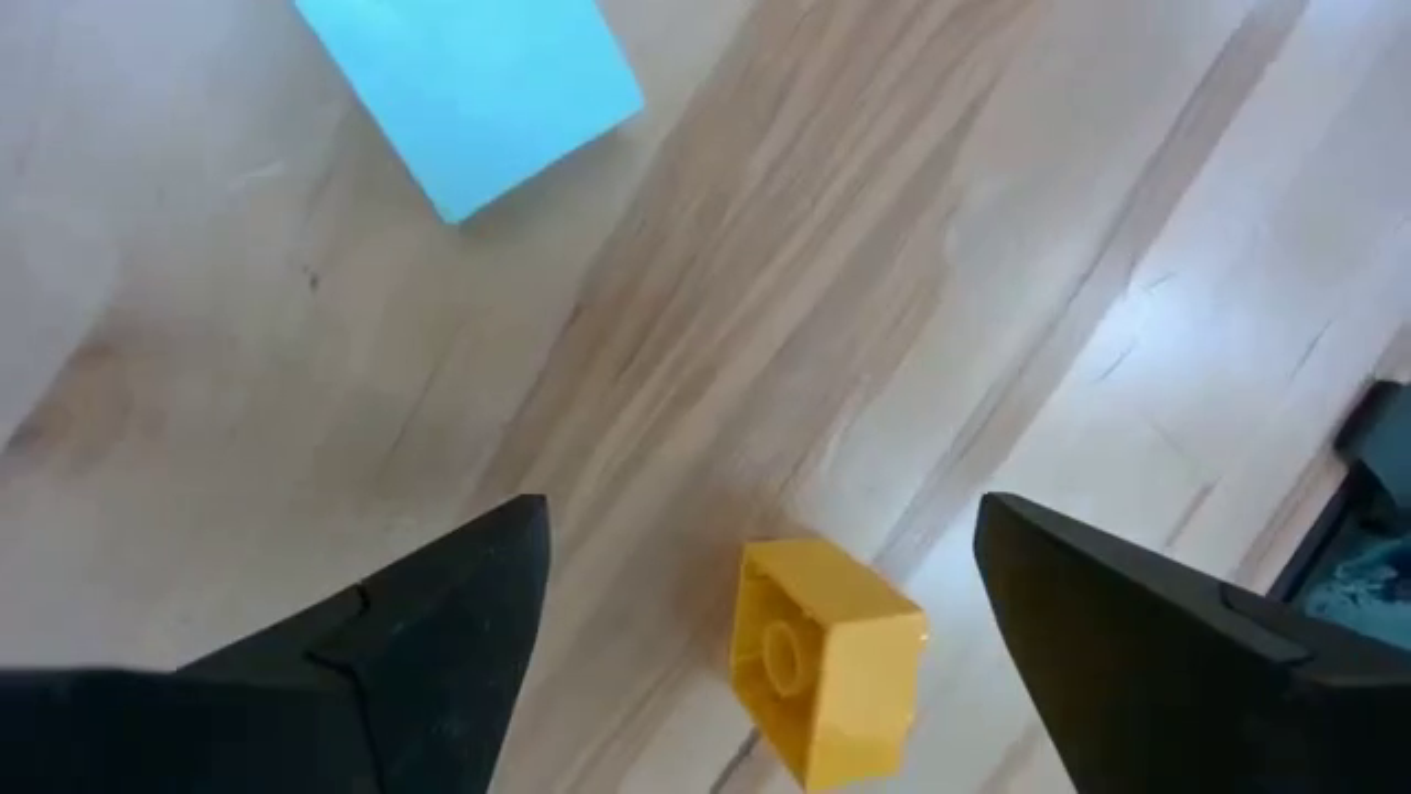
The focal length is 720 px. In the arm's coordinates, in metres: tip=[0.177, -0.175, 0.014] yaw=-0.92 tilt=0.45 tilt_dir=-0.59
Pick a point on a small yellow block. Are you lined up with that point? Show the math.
Small yellow block: pixel (827, 660)
Spot straight below the gripper: (691, 470)
Gap right in the picture: about 0.008 m
Gap up in the picture: about -0.024 m
Picture right, in the arm's axes = (cos(yaw), sin(yaw)) = (cos(-0.92), sin(-0.92)) = (0.606, -0.796)
Picture up, in the arm's axes = (-sin(yaw), cos(yaw)) = (0.796, 0.606)
Move = gap right * picture right + gap up * picture up = 0.008 * (0.606, -0.796) + (-0.024) * (0.796, 0.606) = (-0.014, -0.021) m
Goal = tip + move = (0.177, -0.175) + (-0.014, -0.021) = (0.163, -0.196) m
Length of the move = sqrt((-0.014)^2 + (-0.021)^2) = 0.025 m
Lined up (within 0.02 m)? 0.025 >= 0.02, so no
